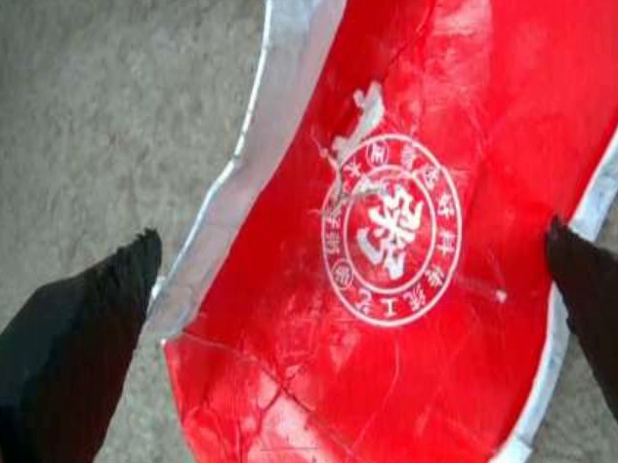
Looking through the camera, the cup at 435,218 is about 14.1 centimeters away.
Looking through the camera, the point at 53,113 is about 24.4 centimeters away.
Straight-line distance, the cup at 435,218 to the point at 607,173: 4.6 centimeters.
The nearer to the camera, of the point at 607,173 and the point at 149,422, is the point at 607,173.
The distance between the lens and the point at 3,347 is 8.4 centimeters.
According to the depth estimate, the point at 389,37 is 14.6 centimeters from the camera.
